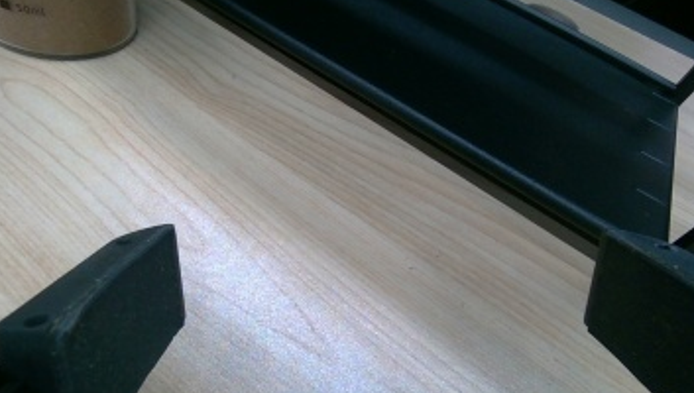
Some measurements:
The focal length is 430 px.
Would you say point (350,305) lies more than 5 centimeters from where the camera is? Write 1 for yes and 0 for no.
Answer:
1
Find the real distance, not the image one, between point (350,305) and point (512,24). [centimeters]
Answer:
Around 21.9 centimeters, point to point.
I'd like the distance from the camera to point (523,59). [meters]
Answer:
Point (523,59) sits about 0.225 meters away.
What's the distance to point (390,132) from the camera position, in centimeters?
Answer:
It's 16.8 centimeters away.
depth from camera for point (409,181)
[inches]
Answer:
The depth is 5.9 inches.
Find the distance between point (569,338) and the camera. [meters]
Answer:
I'd estimate 0.122 meters.
